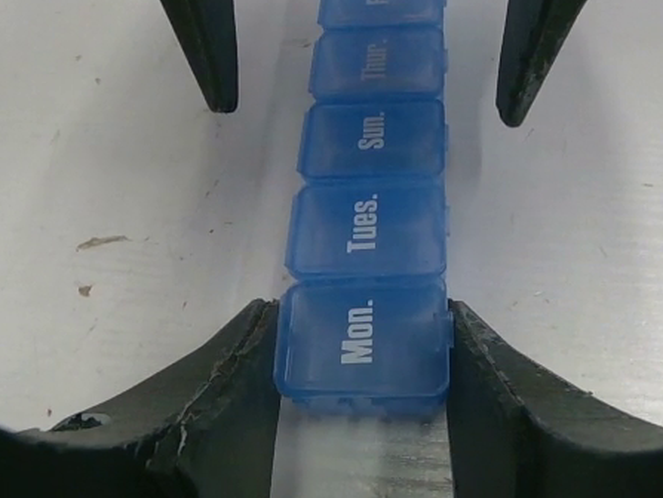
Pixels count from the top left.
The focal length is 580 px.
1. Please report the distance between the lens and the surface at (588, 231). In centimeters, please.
15.9
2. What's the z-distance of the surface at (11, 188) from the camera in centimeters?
19.9
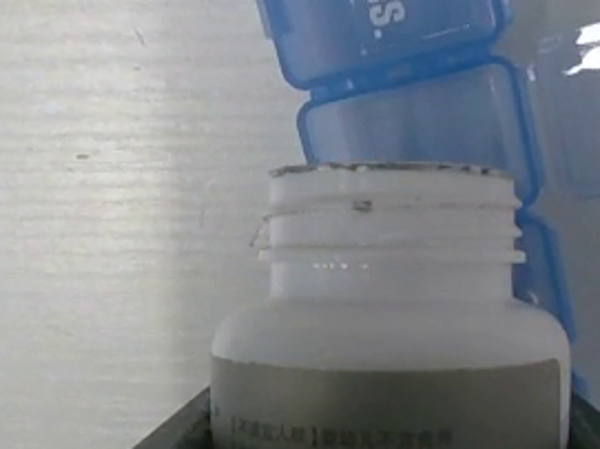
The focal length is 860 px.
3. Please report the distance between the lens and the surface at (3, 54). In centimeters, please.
17.8
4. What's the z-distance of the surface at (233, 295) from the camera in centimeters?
18.0
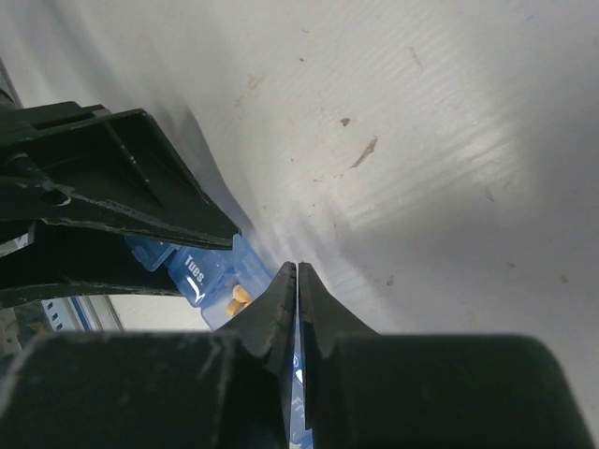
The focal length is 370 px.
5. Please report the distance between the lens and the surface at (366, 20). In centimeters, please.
14.5
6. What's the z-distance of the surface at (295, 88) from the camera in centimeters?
16.7
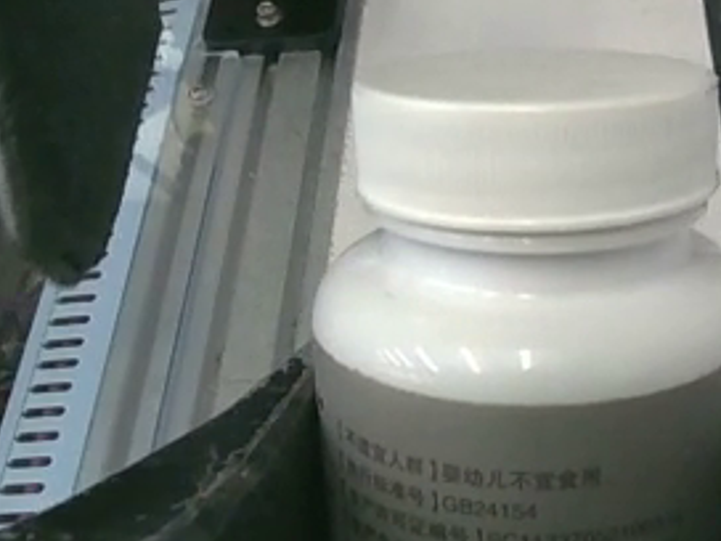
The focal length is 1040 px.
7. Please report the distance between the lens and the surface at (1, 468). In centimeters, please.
43.6
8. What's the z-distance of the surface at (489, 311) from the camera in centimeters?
9.8
